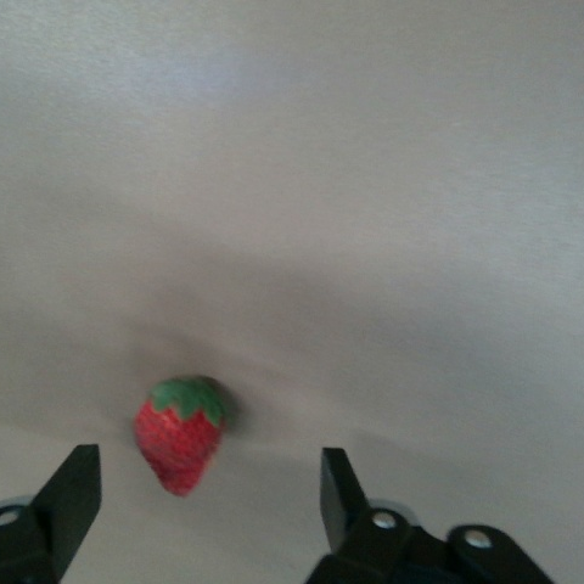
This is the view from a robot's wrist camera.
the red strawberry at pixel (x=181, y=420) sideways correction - Left 10mm.
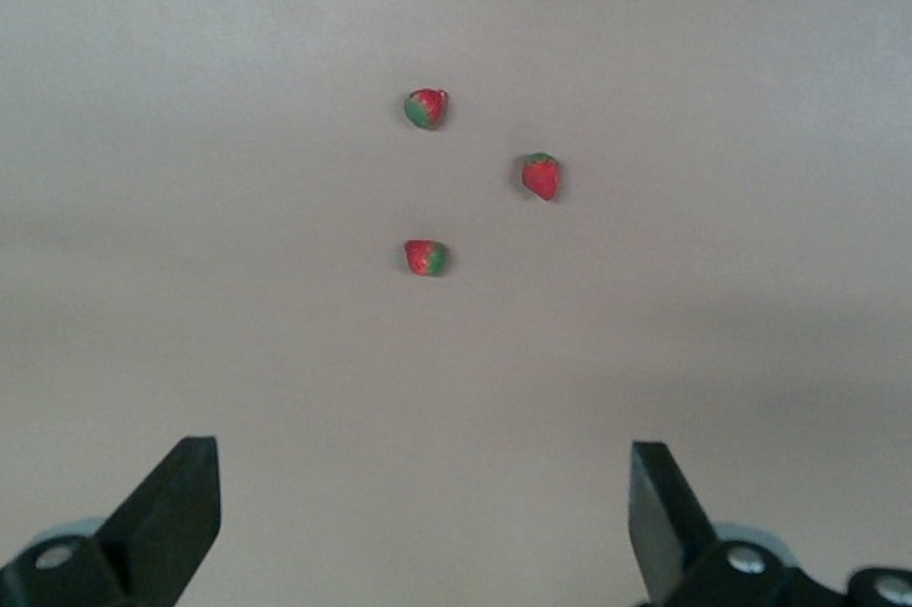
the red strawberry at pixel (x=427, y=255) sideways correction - Left 28mm.
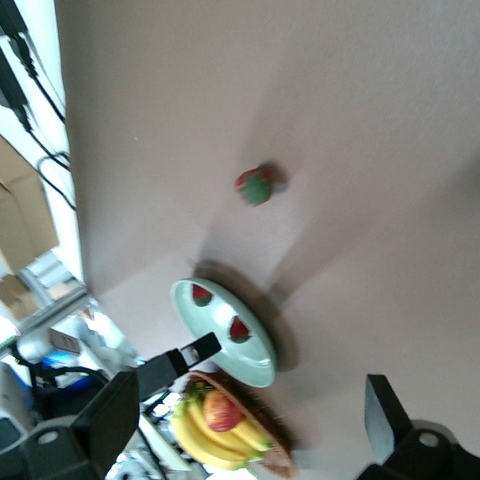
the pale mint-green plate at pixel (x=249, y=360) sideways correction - Left 32mm.
